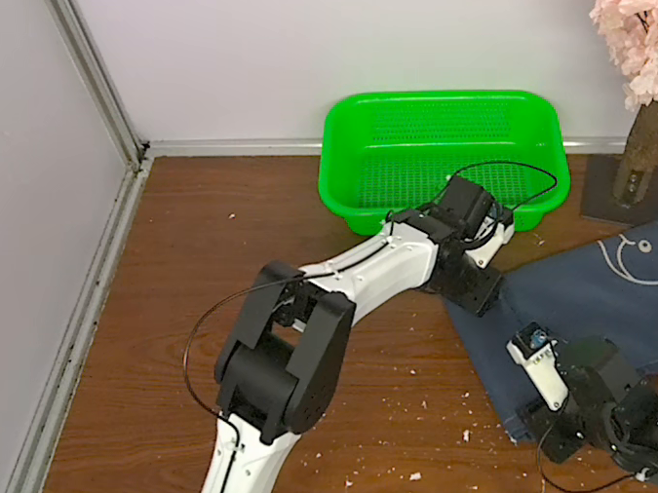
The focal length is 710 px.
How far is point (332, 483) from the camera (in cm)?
87.0
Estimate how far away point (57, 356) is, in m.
1.042
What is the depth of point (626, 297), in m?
1.033
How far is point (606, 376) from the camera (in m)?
0.662
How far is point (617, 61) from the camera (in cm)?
92.2
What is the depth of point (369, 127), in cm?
120.6
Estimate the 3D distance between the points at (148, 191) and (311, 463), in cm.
56.5
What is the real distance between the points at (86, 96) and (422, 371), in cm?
69.4
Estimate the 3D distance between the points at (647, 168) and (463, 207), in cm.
38.2
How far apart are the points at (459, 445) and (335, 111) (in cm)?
57.4
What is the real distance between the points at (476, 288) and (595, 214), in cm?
30.9
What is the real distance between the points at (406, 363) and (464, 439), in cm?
13.5
